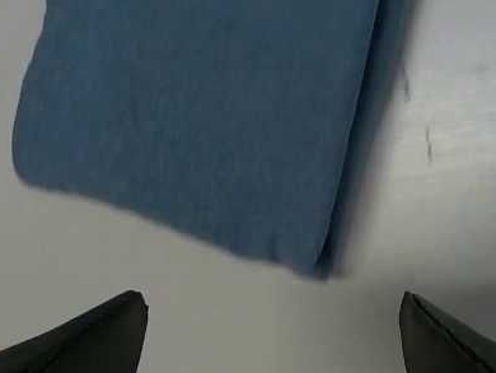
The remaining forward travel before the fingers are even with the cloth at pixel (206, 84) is 139 millimetres.
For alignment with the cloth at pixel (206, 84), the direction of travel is left.
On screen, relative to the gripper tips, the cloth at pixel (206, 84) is higher.
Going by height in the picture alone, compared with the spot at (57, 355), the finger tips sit higher.
